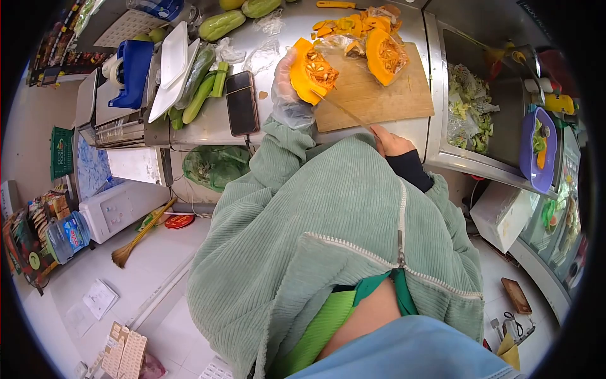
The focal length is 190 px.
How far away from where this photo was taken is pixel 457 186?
126.9 cm

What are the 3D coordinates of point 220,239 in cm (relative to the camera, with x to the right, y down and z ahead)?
(-9.5, 6.0, 22.1)

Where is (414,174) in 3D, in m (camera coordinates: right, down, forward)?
(0.204, -0.030, 0.294)

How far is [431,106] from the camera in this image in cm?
35.6

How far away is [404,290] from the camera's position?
0.154m

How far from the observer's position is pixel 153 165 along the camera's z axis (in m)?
0.501

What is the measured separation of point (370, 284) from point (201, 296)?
0.157 m

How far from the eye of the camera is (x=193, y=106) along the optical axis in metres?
0.435

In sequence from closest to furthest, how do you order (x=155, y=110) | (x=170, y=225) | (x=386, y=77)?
(x=386, y=77) < (x=155, y=110) < (x=170, y=225)

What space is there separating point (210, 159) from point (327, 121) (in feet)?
3.578

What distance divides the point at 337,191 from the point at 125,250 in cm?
164.4

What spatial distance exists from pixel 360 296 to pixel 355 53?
0.458 meters

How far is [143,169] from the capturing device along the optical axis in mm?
513

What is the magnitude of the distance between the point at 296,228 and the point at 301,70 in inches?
9.75

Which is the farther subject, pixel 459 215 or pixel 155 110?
pixel 155 110

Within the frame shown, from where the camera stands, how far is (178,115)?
1.436 ft

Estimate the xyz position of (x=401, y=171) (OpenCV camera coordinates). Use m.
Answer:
(0.174, -0.033, 0.292)

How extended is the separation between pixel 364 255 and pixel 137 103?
664 mm

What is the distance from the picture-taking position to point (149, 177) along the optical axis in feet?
1.711

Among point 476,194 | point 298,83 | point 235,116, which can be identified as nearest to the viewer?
point 298,83

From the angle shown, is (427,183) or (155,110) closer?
(427,183)

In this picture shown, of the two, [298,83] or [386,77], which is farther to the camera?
[386,77]

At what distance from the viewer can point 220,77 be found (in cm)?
40.9
